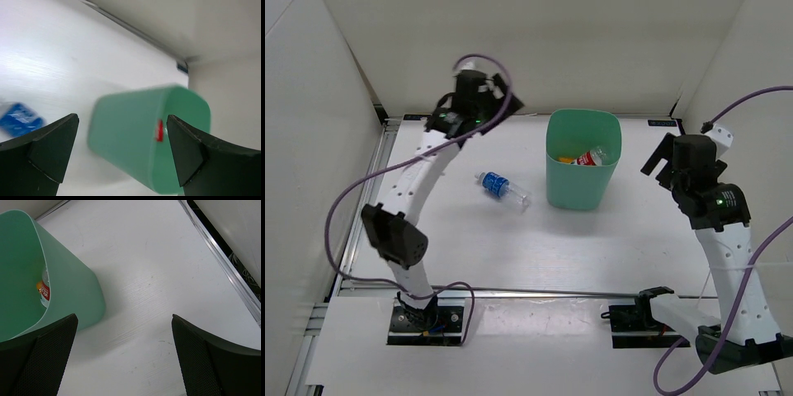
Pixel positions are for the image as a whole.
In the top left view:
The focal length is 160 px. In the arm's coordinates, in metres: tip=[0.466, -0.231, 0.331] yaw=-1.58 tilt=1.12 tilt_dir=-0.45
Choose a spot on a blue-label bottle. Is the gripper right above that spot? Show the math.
Blue-label bottle: pixel (19, 120)
Where the gripper would land: (39, 112)
Gap right in the picture ≈ -0.048 m
Gap up in the picture ≈ -0.014 m
Picture right, in the arm's axes = (cos(yaw), sin(yaw)) = (cos(-1.58), sin(-1.58)) = (-0.009, -1.000)
Picture up, in the arm's axes = (-sin(yaw), cos(yaw)) = (1.000, -0.009)
Move = gap right × picture right + gap up × picture up = -0.048 × (-0.009, -1.000) + (-0.014) × (1.000, -0.009) = (-0.014, 0.048) m
Goal = tip + move = (0.466, -0.231) + (-0.014, 0.048) = (0.452, -0.183) m
Distance to move = √((-0.014)² + 0.048²) = 0.050 m
Lined up (within 0.02 m)? 0.050 ≥ 0.02, so no
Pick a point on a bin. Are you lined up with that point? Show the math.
Bin: pixel (130, 135)
Where the gripper would land: (39, 112)
Gap right in the picture ≈ 0.112 m
Gap up in the picture ≈ -0.039 m
Picture right, in the arm's axes = (cos(yaw), sin(yaw)) = (cos(-1.58), sin(-1.58)) = (-0.009, -1.000)
Picture up, in the arm's axes = (-sin(yaw), cos(yaw)) = (1.000, -0.009)
Move = gap right × picture right + gap up × picture up = 0.112 × (-0.009, -1.000) + (-0.039) × (1.000, -0.009) = (-0.040, -0.112) m
Goal = tip + move = (0.466, -0.231) + (-0.040, -0.112) = (0.426, -0.343) m
Distance to move = √((-0.040)² + (-0.112)²) = 0.119 m
Lined up (within 0.02 m)? 0.119 ≥ 0.02, so no
